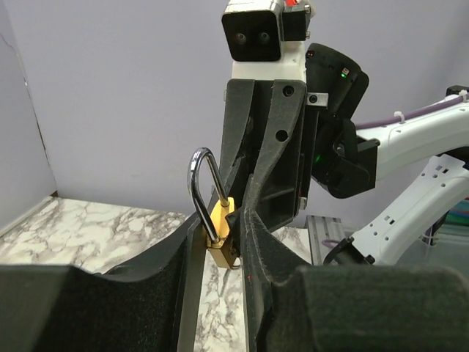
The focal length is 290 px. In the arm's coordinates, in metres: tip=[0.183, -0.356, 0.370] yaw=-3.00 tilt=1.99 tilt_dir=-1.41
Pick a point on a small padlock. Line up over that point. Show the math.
Small padlock: pixel (220, 248)
Where the gripper would land: (223, 217)
Error right in the picture ≈ -0.001 m
Error up in the picture ≈ -0.015 m
Picture right, in the arm's axes = (cos(yaw), sin(yaw)) = (cos(-3.00), sin(-3.00)) = (-0.990, -0.141)
Picture up, in the arm's axes = (-sin(yaw), cos(yaw)) = (0.141, -0.990)
Move = error right · picture right + error up · picture up = -0.001 · (-0.990, -0.141) + (-0.015) · (0.141, -0.990) = (-0.001, 0.015) m
Target = tip + move = (0.183, -0.356) + (-0.001, 0.015) = (0.182, -0.341) m
Length of the move = √((-0.001)² + 0.015²) = 0.015 m
Lined up before the move (within 0.02 m)? 0.015 < 0.02, so yes
